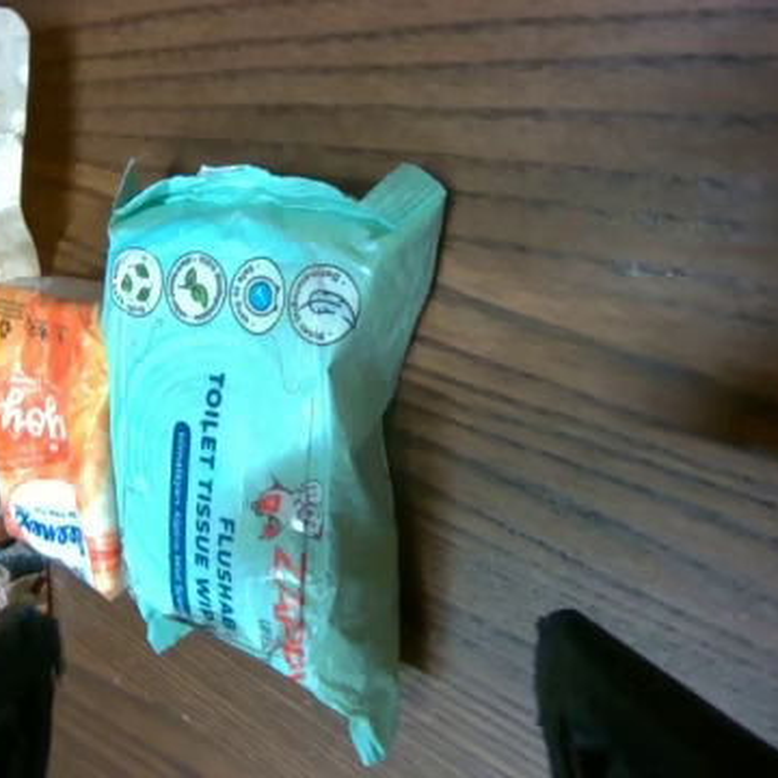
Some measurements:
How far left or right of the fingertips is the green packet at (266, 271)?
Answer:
0.8 cm to the left
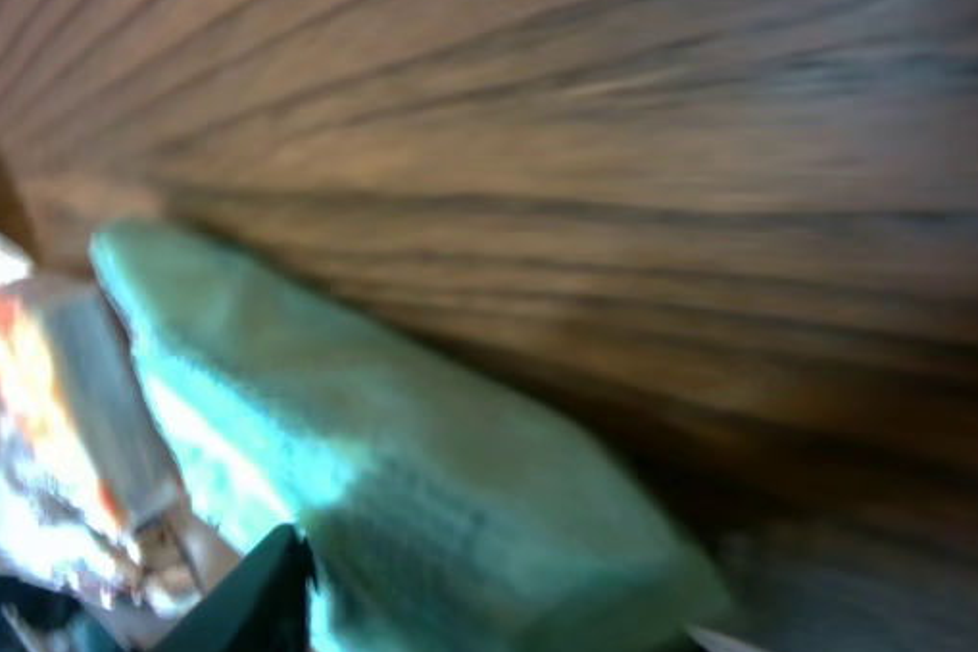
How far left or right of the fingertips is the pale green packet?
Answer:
0.8 cm to the right
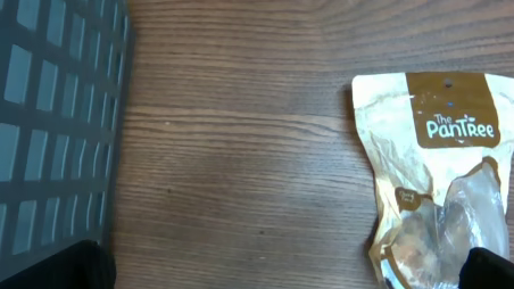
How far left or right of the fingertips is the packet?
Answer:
12.5 cm to the right
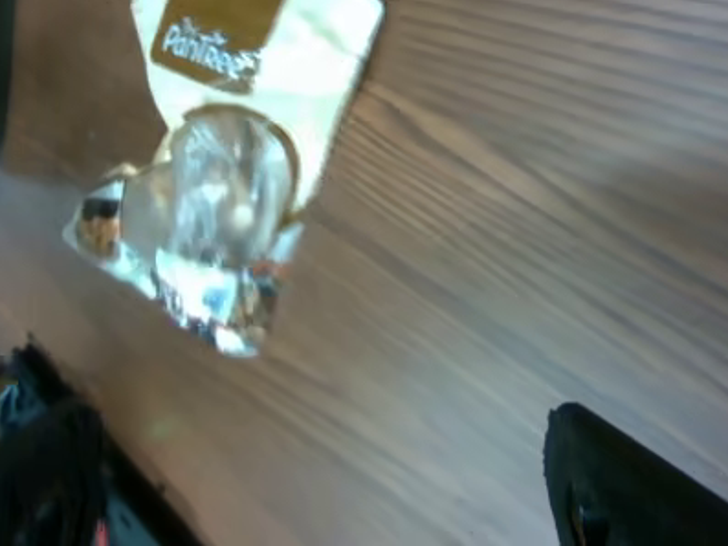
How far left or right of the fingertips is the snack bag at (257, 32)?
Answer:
3.8 cm to the left
